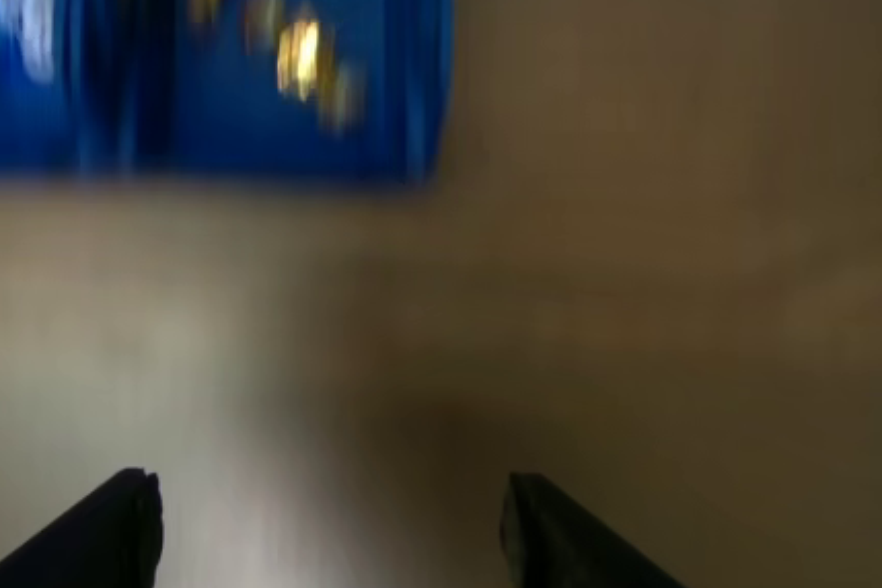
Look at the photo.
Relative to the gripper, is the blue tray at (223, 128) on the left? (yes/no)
Yes.

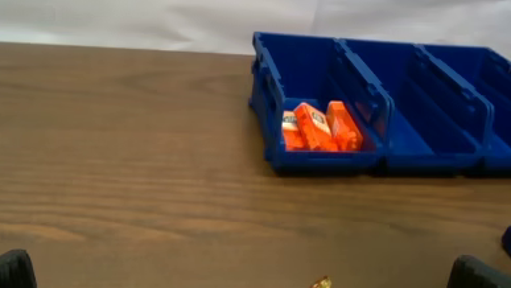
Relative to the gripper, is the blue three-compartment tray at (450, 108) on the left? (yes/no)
No.

